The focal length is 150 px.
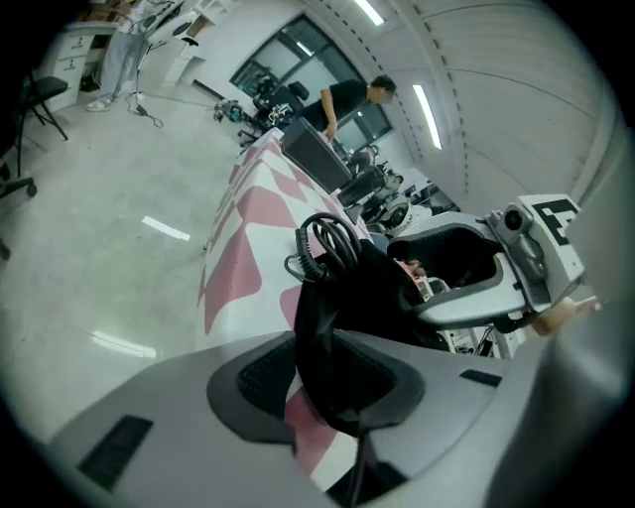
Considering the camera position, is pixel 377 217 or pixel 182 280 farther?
pixel 377 217

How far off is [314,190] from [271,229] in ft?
0.835

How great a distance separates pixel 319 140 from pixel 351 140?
419.6cm

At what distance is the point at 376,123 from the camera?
299.9cm

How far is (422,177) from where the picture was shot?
3726 millimetres

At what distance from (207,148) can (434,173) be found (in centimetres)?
479.3

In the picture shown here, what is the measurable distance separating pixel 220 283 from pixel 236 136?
2760 mm

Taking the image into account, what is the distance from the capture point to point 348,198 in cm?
55.0

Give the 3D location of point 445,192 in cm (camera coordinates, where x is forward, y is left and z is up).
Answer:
(305.7, -342.7, 167.3)

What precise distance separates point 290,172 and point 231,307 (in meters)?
0.309

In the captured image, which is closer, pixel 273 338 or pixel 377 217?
pixel 273 338

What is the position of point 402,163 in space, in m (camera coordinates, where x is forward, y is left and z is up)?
(3.619, -2.522, 2.719)

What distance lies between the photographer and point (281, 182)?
0.248m

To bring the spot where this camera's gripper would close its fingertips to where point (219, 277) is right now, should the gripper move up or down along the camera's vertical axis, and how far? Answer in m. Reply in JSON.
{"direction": "up", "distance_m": 0.036}

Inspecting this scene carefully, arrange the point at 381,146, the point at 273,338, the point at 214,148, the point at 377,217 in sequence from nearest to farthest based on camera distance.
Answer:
1. the point at 273,338
2. the point at 214,148
3. the point at 377,217
4. the point at 381,146

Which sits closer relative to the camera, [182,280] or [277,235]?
[277,235]

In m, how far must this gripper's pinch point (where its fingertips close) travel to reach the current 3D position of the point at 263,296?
0.054

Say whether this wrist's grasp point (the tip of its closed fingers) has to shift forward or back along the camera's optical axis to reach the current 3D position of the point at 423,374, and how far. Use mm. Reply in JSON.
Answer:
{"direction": "back", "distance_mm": 69}

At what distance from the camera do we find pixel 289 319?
0.122m

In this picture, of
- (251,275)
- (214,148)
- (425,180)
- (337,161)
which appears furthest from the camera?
(425,180)

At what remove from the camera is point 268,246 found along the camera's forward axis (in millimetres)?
147

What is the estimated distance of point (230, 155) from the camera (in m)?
1.480

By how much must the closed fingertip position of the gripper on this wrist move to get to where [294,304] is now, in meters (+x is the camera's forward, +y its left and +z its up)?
(0.026, 0.028, 0.009)

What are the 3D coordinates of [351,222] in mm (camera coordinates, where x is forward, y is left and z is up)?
(532, -131, 123)

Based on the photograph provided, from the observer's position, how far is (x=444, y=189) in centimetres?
300.5

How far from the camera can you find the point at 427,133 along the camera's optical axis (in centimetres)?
232.3

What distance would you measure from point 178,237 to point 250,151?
0.695 m
